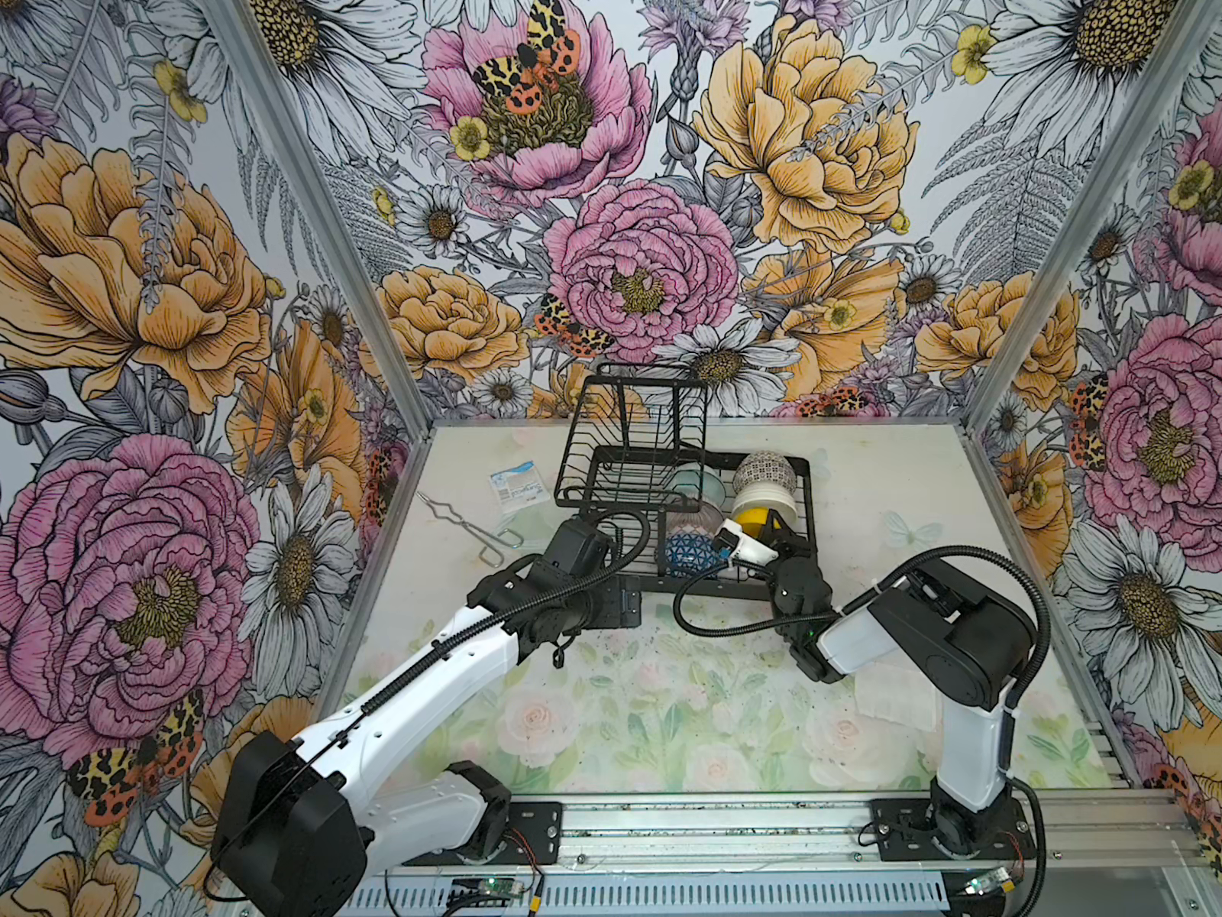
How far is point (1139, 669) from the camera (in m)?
0.848
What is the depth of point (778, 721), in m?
0.849
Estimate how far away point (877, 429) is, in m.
1.253
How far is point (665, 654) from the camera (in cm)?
91.5
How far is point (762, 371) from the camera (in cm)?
118.4
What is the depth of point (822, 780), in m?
0.804
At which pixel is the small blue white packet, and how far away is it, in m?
(517, 487), 1.120 m
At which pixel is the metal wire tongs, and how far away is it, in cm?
(507, 536), 105.8 cm
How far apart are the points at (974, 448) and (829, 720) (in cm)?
72.2
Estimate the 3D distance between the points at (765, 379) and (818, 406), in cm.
14.6
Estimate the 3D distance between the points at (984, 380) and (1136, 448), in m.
0.384
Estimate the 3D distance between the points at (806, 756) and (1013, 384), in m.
0.823
